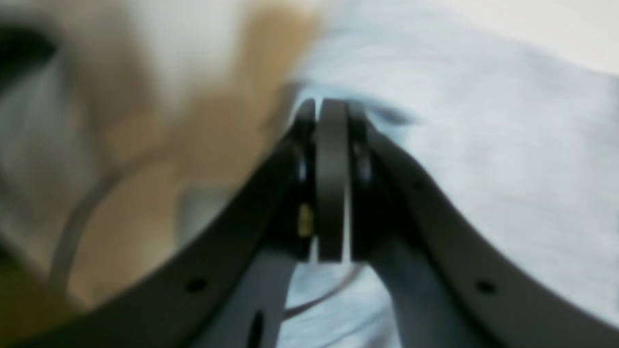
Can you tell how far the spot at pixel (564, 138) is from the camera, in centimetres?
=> 17.4 centimetres
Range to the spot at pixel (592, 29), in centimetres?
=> 17.0 centimetres
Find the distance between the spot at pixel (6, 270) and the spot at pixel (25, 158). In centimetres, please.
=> 6.6 centimetres
